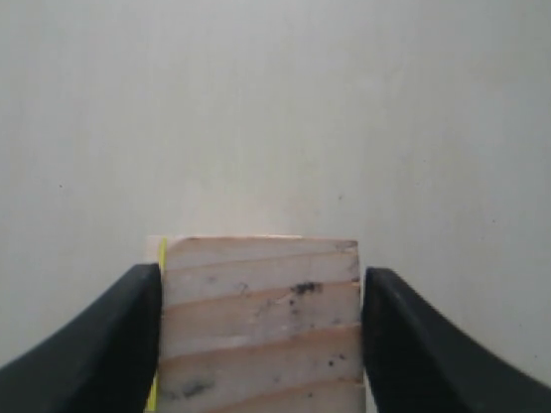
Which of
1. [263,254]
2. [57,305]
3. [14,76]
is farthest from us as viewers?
[14,76]

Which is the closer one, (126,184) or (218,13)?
(126,184)

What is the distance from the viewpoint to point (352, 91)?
34.8cm

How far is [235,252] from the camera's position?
0.113 metres

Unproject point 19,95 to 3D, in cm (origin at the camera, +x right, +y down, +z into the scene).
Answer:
(-17.7, -7.7, 33.2)

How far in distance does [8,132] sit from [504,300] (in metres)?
0.345

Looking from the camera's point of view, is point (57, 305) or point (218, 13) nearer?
point (57, 305)

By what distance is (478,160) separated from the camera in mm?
343

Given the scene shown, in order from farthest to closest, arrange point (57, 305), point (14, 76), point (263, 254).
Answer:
point (14, 76) → point (57, 305) → point (263, 254)

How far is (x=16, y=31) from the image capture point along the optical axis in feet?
1.120

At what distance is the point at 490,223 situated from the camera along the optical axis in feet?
1.096

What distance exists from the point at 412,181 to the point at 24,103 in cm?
27.2

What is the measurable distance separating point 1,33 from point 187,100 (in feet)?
0.468

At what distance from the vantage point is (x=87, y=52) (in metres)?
0.342

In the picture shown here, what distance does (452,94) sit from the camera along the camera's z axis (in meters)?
0.352

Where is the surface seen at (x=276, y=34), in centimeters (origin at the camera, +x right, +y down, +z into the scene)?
(0.1, -12.7, 35.4)

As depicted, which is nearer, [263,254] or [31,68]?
[263,254]

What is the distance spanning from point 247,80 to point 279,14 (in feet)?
0.195

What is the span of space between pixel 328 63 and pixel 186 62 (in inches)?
4.06

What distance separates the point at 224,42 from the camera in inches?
13.78

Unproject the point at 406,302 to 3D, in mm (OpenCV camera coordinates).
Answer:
(26, 19, 100)

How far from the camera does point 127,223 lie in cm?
31.9

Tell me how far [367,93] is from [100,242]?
210mm
